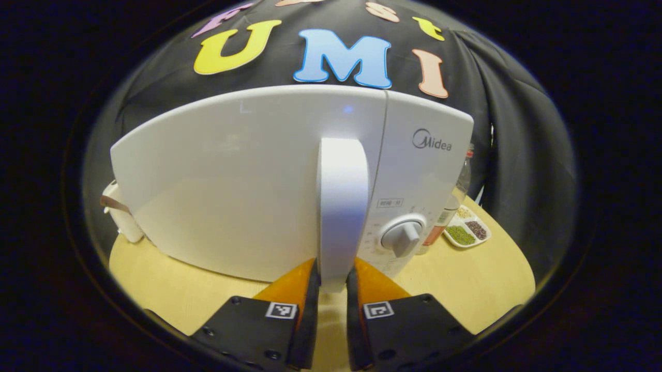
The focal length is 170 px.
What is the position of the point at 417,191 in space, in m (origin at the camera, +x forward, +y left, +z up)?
(0.105, -0.061, -0.002)

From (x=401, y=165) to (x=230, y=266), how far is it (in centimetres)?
22.7

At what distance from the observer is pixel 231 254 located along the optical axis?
0.141 metres

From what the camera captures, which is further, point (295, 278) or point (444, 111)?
point (295, 278)

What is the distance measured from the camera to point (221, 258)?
0.481 ft

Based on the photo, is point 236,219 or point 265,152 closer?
point 265,152

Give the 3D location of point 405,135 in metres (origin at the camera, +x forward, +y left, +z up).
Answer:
(0.081, -0.042, 0.034)

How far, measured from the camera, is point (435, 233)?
8.59 inches

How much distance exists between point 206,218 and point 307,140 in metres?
0.117

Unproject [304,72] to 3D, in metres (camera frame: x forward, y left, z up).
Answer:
(0.400, 0.086, 0.434)

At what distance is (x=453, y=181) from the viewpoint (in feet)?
0.336

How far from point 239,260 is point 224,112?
16.8 centimetres

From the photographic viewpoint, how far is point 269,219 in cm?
11.1

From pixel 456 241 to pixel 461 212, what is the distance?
13.5cm

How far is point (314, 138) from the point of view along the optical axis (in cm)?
8.0

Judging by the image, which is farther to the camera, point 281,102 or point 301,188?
point 301,188

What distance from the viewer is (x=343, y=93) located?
0.220 feet

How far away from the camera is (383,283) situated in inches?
3.43

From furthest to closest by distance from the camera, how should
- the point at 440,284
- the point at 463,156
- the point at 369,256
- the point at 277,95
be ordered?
the point at 440,284 → the point at 369,256 → the point at 463,156 → the point at 277,95

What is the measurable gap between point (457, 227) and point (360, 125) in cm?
39.9

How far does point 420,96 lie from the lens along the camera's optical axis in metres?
0.483

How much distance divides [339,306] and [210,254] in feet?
0.612

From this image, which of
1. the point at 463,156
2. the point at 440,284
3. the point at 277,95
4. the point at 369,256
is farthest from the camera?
the point at 440,284
